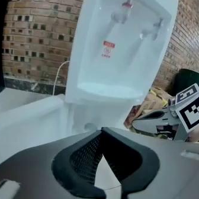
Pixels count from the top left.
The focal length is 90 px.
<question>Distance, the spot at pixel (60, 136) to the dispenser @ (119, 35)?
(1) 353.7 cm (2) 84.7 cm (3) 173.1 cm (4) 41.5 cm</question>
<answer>(4)</answer>
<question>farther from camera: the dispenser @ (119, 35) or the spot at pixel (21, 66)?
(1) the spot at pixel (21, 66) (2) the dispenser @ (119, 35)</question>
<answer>(1)</answer>
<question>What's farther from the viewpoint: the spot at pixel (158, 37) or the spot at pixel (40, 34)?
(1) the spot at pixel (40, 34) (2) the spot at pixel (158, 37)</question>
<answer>(1)</answer>
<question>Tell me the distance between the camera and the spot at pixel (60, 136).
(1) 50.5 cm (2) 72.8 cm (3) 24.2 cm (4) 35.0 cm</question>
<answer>(4)</answer>
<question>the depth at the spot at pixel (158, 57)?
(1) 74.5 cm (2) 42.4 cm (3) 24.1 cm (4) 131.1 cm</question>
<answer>(3)</answer>
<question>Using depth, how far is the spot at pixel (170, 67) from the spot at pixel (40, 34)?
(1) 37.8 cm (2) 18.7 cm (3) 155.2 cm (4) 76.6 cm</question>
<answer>(3)</answer>
